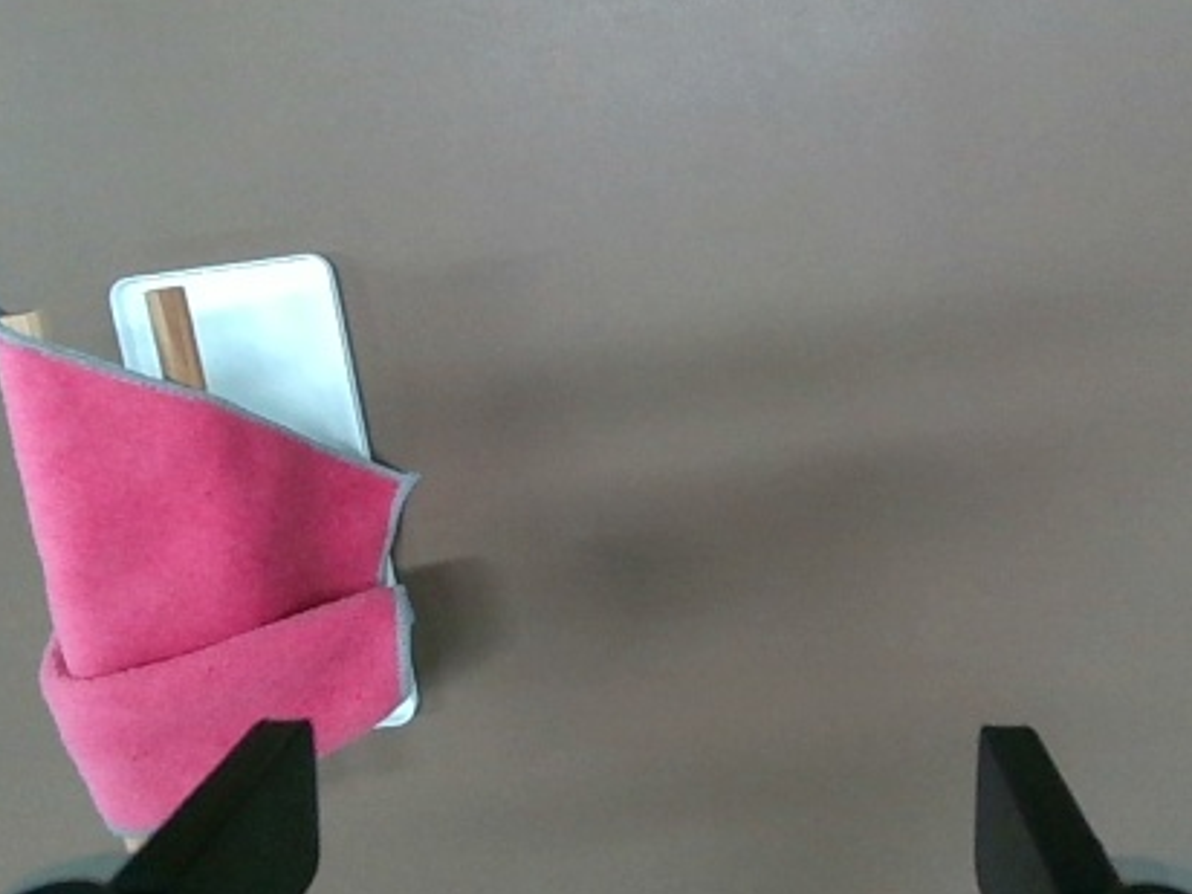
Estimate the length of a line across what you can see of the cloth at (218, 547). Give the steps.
Physical size ≈ 14.5 cm
Endpoints: (46, 573), (398, 521)
Apparent size = √((398 - 46)² + (573 - 521)²) = 356 px
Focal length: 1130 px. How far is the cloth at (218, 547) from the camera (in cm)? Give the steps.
Depth = focal length × physical size / apparent size = 1130 × 14.5 / 356 = 46.0 cm
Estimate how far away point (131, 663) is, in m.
0.418
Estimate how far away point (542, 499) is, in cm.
53.7
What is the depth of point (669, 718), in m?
0.557
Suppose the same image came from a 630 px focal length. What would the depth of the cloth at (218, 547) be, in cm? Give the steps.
Depth = focal length × physical size / apparent size = 630 × 14.5 / 356 = 25.7 cm
